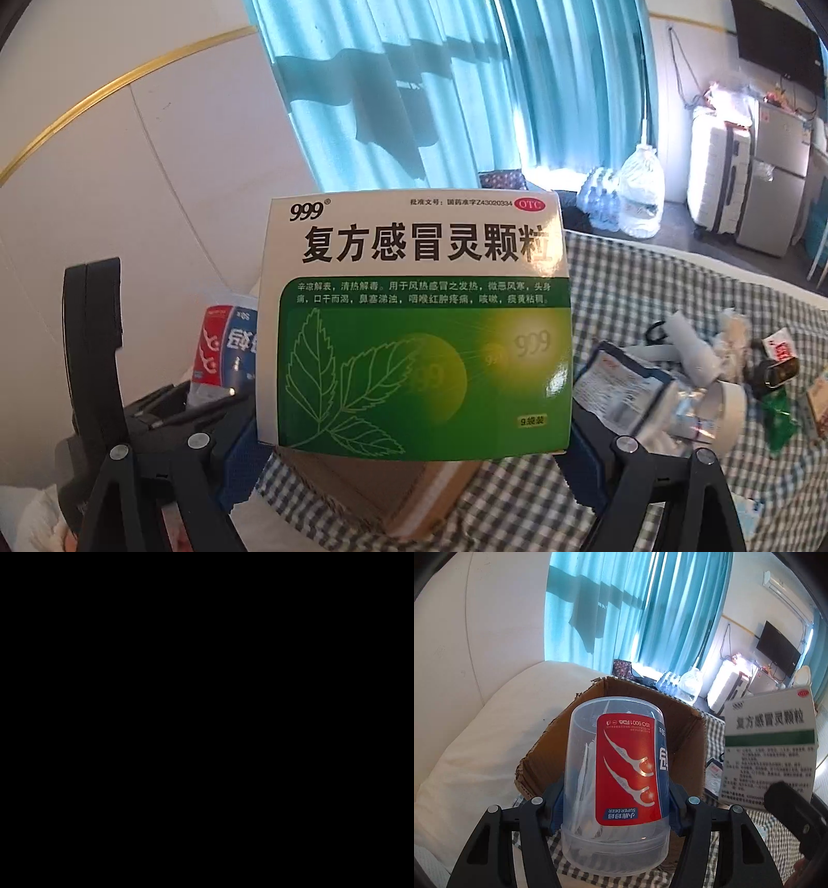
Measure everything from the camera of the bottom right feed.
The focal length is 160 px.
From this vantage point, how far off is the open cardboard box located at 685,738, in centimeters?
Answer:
around 32.5 cm
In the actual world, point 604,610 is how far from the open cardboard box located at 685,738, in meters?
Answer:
around 1.036 m
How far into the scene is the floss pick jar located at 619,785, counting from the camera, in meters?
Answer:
around 0.070 m
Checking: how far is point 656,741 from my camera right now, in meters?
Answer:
around 0.085 m
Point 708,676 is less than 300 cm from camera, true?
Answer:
yes
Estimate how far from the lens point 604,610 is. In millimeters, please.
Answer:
around 881 mm
